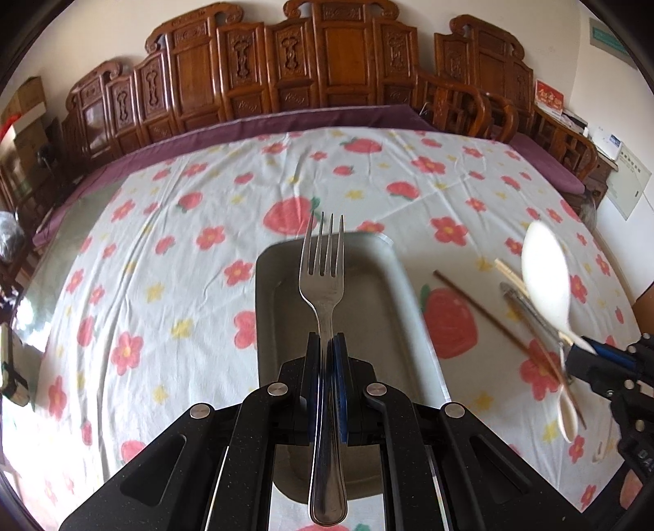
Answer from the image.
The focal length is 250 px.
Give a pixel on a steel fork, and its distance along the optical axis in centimeters. If it isn't there, say "None".
Answer: (322, 278), 15.6 cm
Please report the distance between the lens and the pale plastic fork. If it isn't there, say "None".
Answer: None
Work out how far the metal tray is from the camera's viewpoint. If it isn't there, say "None".
Answer: The metal tray sits about 18.6 cm away.
